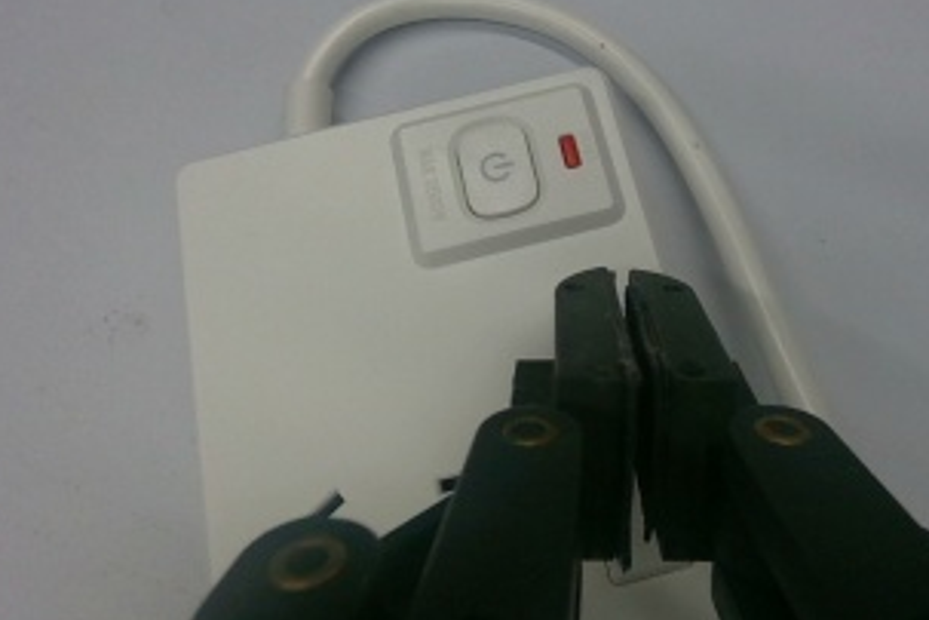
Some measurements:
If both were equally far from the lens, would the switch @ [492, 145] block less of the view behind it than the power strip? yes
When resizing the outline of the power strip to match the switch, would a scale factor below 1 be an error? no
